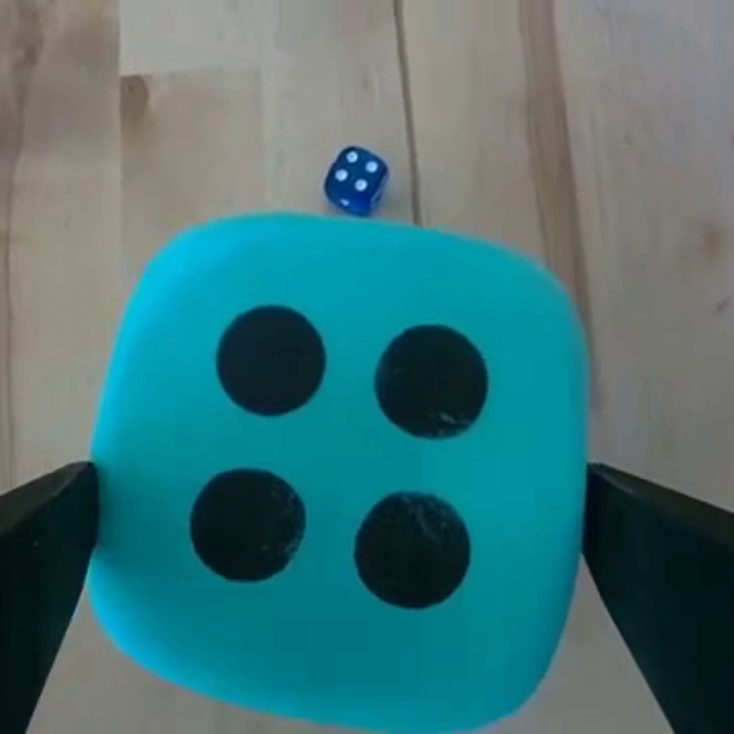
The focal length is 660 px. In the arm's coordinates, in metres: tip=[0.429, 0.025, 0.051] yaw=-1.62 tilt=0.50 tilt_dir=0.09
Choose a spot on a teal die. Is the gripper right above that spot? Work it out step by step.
Teal die: at (333, 469)
Going straight down, the gripper lands at: (339, 488)
Error right in the picture ≈ -0.001 m
Error up in the picture ≈ 0.003 m
Picture right, in the arm's axes = (cos(yaw), sin(yaw)) = (cos(-1.62), sin(-1.62)) = (-0.049, -0.999)
Picture up, in the arm's axes = (-sin(yaw), cos(yaw)) = (0.999, -0.049)
Move = error right × picture right + error up × picture up = -0.001 × (-0.049, -0.999) + 0.003 × (0.999, -0.049) = (0.003, 0.001) m
New position = tip + move = (0.429, 0.025) + (0.003, 0.001) = (0.432, 0.026) m
Length of the move = √(0.003² + 0.001²) = 0.003 m
Lined up (within 0.02 m)? 0.003 < 0.02, so yes
